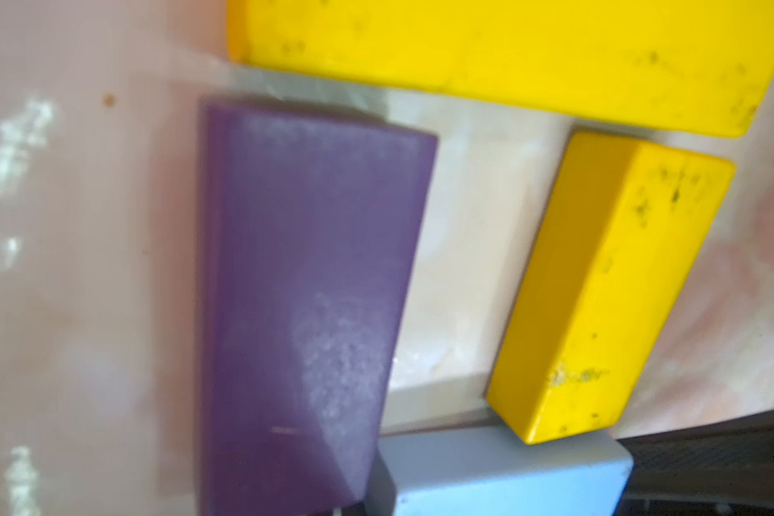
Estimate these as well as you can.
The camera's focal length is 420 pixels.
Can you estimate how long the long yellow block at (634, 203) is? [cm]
Roughly 5.8 centimetres at its longest.
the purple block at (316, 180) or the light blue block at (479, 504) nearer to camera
Pretty sure it's the purple block.
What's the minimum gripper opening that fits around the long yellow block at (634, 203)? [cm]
Close to 3.2 centimetres.
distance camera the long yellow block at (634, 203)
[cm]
Estimated at 7.3 centimetres.
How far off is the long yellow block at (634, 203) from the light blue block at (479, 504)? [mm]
About 61 millimetres.
